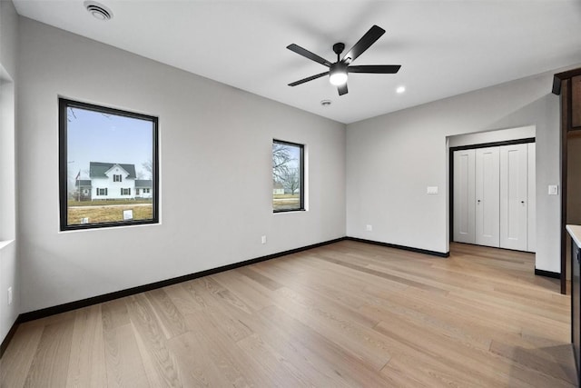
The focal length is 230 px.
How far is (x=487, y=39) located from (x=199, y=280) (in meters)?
4.30

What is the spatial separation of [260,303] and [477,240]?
4.95 metres

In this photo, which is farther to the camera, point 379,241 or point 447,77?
point 379,241

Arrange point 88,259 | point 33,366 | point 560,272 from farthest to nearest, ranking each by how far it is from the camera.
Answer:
point 560,272
point 88,259
point 33,366

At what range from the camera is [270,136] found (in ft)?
13.1

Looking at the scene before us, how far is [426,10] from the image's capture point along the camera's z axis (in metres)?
2.01

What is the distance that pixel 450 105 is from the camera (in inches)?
154

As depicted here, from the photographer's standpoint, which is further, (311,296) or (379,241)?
(379,241)

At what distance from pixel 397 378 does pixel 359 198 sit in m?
4.02

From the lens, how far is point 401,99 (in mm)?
3973

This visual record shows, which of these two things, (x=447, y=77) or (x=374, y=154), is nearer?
(x=447, y=77)

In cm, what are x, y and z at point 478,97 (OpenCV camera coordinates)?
(294, -150, 361)

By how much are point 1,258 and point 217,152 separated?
2.21m

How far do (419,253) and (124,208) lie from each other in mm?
4715

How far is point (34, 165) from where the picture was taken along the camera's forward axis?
2.11m

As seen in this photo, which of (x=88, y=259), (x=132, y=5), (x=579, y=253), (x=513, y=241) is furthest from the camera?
(x=513, y=241)

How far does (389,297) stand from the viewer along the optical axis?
2545 mm

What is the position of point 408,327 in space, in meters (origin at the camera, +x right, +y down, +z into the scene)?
(1.02, 1.15, 1.99)

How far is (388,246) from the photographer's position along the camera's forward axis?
4770mm

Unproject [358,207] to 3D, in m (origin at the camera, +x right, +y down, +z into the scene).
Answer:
(1.54, 0.31, 5.26)

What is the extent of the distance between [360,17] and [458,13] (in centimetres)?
85

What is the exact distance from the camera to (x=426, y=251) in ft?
13.9

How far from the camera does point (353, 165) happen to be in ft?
17.5
